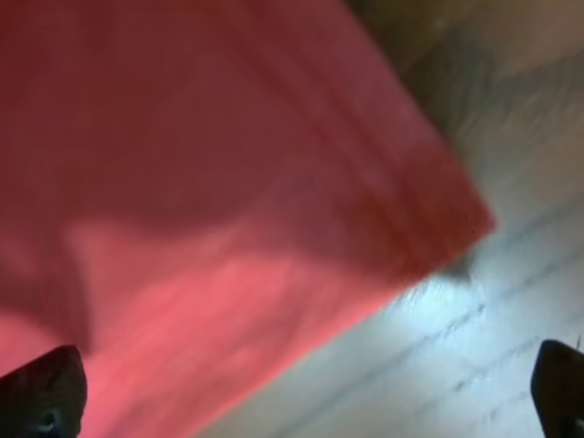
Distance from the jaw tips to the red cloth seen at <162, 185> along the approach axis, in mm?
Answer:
Approx. 18 mm.
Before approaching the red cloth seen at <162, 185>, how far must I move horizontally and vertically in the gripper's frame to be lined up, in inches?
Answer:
Move the gripper 1.2 in to the left and 1.4 in up.
